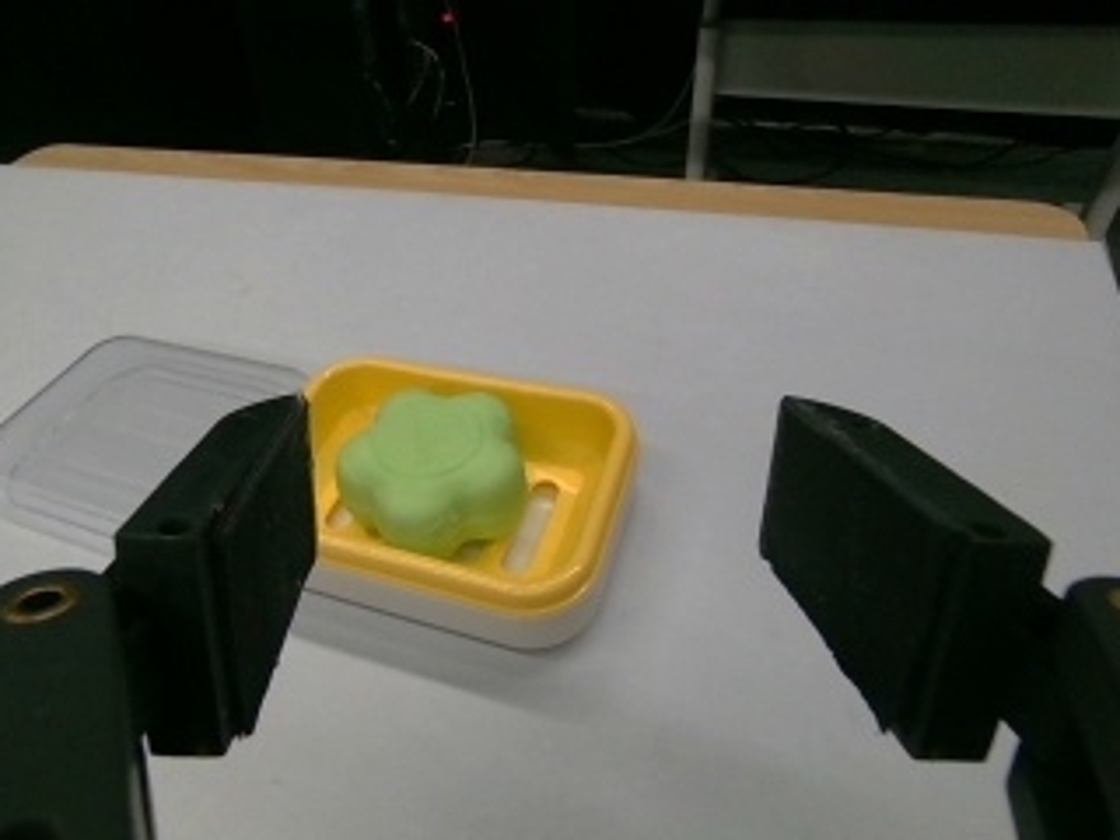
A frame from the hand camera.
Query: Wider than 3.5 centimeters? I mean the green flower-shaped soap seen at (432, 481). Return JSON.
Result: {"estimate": true}
